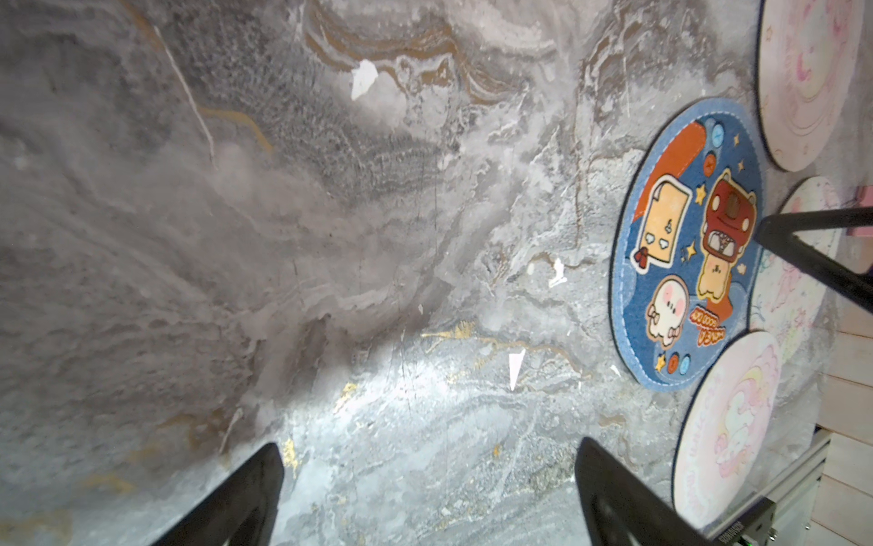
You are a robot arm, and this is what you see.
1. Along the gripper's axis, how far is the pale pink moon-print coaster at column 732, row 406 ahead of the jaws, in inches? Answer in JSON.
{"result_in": 5.1}
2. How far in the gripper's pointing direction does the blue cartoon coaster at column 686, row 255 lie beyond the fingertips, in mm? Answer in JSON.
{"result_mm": 121}
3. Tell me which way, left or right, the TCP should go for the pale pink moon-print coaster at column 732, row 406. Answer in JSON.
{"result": "right"}
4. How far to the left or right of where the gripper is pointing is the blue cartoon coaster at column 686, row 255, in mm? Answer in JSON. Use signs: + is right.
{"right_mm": 167}
